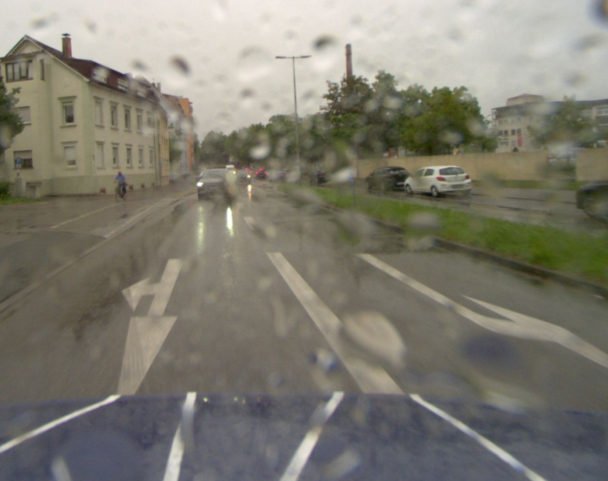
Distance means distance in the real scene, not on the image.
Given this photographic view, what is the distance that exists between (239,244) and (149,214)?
747 centimetres

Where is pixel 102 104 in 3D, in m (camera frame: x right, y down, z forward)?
(-16.12, -10.75, 31.26)

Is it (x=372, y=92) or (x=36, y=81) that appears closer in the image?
(x=36, y=81)

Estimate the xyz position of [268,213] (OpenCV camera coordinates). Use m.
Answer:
(-1.38, -0.97, 15.92)

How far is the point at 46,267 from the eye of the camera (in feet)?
23.2

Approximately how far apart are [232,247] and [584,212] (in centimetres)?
1105

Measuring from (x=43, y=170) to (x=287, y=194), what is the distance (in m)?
19.1

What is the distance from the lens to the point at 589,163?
93.7 ft

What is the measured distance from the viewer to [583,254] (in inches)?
309

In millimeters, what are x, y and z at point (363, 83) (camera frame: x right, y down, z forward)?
(6646, -18704, 53191)

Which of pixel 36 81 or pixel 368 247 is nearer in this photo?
pixel 368 247

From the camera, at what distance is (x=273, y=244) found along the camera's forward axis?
9.62m

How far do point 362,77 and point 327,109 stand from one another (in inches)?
212

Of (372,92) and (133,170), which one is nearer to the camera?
(133,170)

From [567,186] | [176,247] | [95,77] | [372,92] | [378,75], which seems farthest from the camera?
[378,75]

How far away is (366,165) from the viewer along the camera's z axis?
145ft

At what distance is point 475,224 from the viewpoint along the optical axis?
11.3m

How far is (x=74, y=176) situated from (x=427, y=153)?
28900 mm

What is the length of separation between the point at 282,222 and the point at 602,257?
740 centimetres

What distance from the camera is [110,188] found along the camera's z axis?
108ft

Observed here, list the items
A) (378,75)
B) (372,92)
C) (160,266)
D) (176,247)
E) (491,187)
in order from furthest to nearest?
(378,75)
(372,92)
(491,187)
(176,247)
(160,266)

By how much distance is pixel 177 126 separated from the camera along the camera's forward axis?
71.0 metres

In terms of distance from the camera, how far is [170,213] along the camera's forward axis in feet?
53.7
